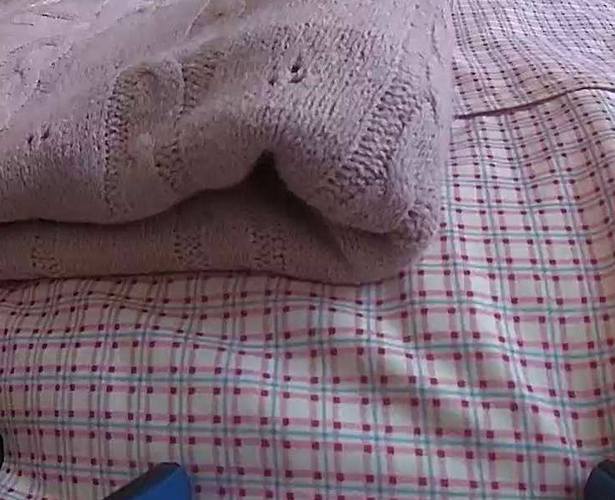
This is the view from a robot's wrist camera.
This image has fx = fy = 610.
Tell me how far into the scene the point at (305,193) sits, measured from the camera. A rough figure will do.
Approximately 6 inches.
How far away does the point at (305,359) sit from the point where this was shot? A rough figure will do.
Approximately 6 inches.
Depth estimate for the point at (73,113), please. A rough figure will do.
Approximately 7 inches.
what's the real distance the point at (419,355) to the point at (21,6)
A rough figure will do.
Approximately 42 inches.
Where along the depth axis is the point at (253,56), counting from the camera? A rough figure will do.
Approximately 6 inches.
